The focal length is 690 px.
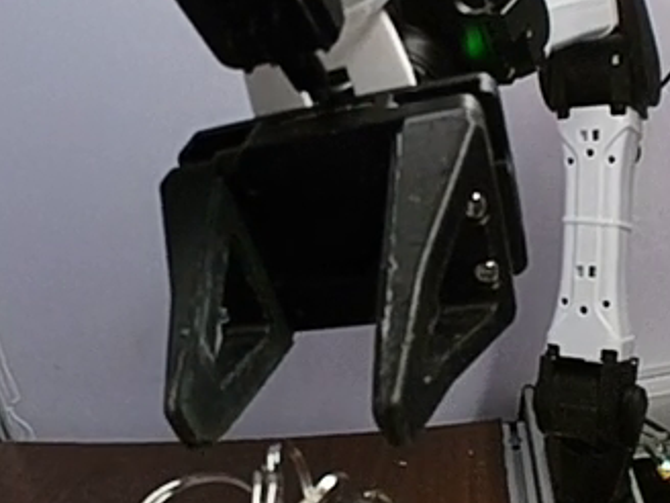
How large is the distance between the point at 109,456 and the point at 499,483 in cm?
46.1

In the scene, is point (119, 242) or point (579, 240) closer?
point (579, 240)

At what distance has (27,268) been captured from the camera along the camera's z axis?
32.79 inches

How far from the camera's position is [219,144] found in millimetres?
203

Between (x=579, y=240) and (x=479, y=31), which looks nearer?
(x=479, y=31)

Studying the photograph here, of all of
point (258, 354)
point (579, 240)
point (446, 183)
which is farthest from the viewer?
point (579, 240)

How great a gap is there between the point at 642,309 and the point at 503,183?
60.7cm

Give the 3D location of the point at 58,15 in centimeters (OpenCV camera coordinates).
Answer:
(-31.9, -27.5, 72.1)

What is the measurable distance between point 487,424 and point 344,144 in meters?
0.607

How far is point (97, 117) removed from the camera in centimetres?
75.3

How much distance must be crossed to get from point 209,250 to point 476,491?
0.528 metres

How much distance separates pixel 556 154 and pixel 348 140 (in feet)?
1.772

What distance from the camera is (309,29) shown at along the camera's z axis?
16.1cm

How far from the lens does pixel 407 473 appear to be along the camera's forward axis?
26.31 inches

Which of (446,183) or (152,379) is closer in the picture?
(446,183)

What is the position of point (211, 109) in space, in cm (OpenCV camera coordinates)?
(-13.4, -15.5, 72.8)

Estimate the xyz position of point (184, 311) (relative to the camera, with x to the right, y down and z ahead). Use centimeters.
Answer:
(-3.5, 1.4, 16.0)

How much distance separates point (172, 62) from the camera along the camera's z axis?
719mm

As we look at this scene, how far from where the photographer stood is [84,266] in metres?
0.817

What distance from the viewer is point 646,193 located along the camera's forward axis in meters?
0.681

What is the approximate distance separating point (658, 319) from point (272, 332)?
2.127ft

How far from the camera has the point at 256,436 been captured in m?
0.808

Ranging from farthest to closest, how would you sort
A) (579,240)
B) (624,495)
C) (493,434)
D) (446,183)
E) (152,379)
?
(152,379) > (493,434) > (624,495) > (579,240) > (446,183)
